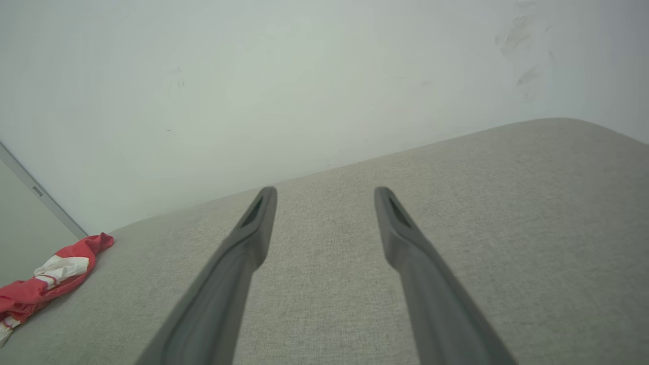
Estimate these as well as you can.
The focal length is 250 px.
Tell me: the point at [344, 265] or the point at [513, 282], which is nearer the camera? point at [513, 282]
whats closer to the camera the point at [448, 135] or the point at [178, 224] point at [178, 224]
Straight-line distance, the point at [448, 135] to the point at [344, 265] (meters)? Just the number. 0.476
Which is farther out, the point at [341, 177] or the point at [230, 136]? point at [230, 136]
